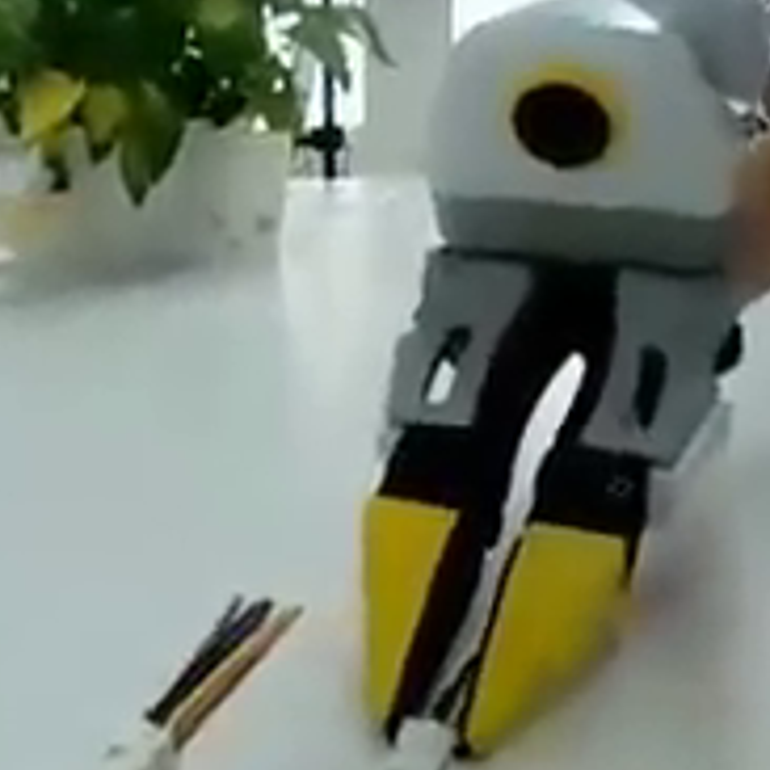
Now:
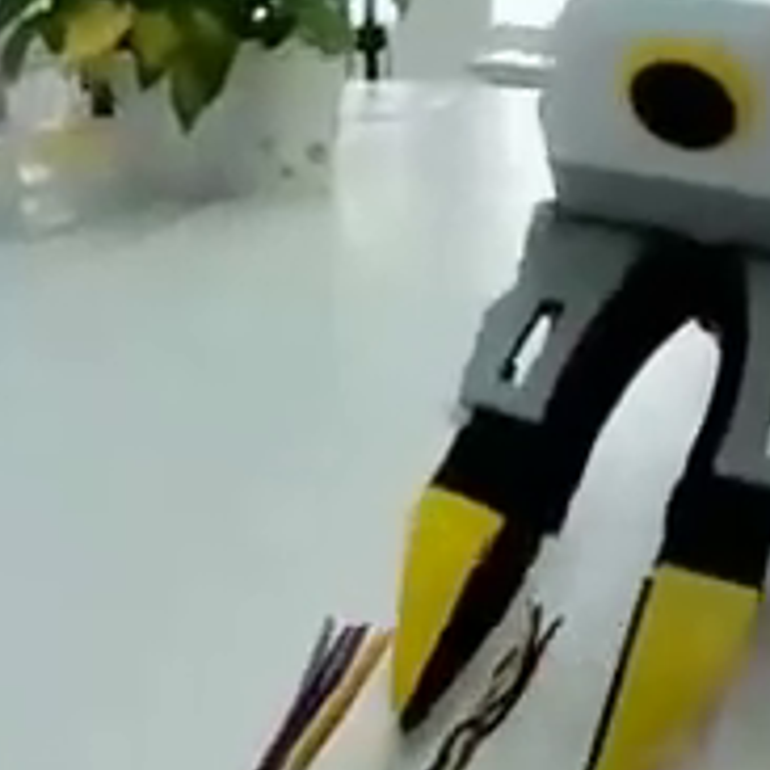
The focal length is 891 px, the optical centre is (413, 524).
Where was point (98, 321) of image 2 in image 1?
[45, 372]
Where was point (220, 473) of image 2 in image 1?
[146, 486]
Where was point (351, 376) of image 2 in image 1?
[281, 408]
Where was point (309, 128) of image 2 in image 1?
[256, 201]
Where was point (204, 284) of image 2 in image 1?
[148, 340]
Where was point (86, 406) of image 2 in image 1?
[25, 437]
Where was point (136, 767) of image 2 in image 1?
[35, 722]
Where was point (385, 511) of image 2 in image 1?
[302, 512]
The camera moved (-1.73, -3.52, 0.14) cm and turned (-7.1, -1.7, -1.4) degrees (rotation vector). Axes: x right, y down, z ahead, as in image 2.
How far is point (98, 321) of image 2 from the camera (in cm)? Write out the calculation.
Match in image 1: (45, 372)
Lens distortion: too large to triangulate
Depth by eye ~ 42.5 cm
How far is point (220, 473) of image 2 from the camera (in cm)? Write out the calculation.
Match in image 1: (146, 486)
Lens distortion: too large to triangulate
Depth by eye ~ 29.5 cm
